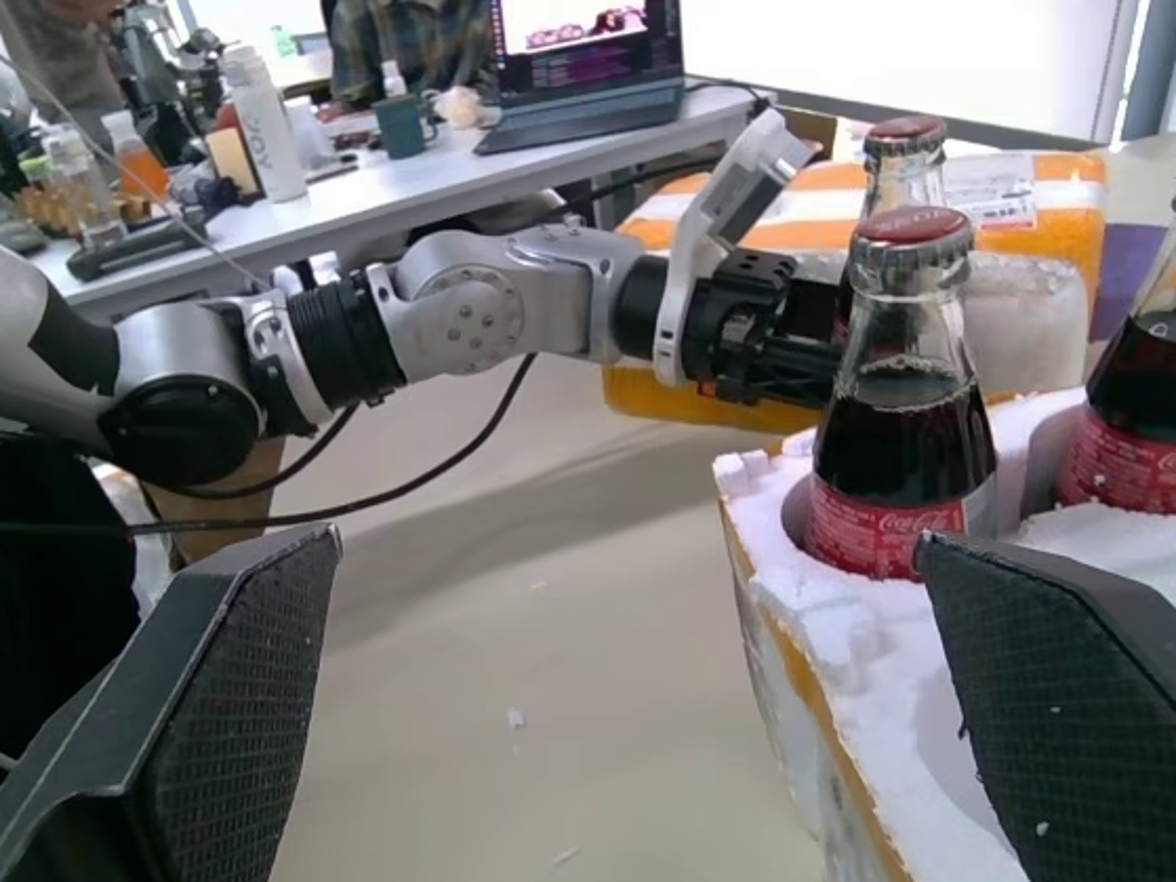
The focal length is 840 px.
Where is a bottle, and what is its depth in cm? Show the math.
Pixel: (903, 457)
Edge pixels: (896, 578), (936, 209)
Size in pixels = √((936 - 896)² + (578 - 209)²) = 371 px
Actual size ≈ 9.7 cm
Depth = focal length × actual size / size in pixels = 840 × 9.7 / 371 = 22.0 cm
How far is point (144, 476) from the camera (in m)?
0.390
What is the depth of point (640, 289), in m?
0.383
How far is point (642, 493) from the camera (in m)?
0.469
